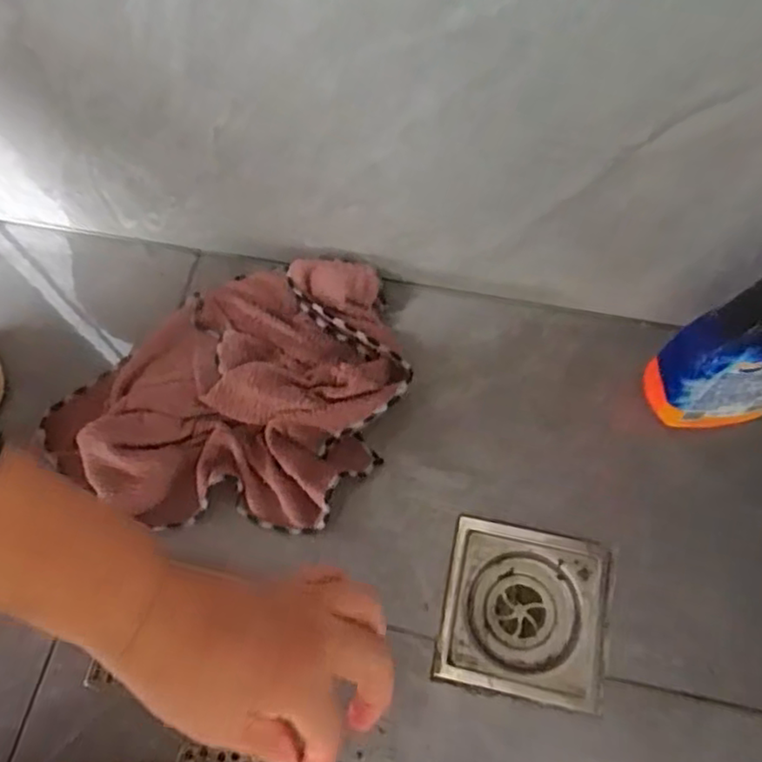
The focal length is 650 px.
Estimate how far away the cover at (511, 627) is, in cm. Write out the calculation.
Edges: (542, 532), (515, 697)
Real size ≈ 10.5 cm
Size in the image = √((542 - 515)² + (697 - 532)²) = 167 px
Depth = focal length · real size / size in the image = 650 · 10.5 / 167 = 40.9 cm
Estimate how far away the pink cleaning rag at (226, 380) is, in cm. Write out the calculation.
Edges: (52, 406), (393, 403)
Real size ≈ 23.1 cm
Size in the image = √((393 - 52)² + (406 - 403)²) = 341 px
Depth = focal length · real size / size in the image = 650 · 23.1 / 341 = 44.0 cm
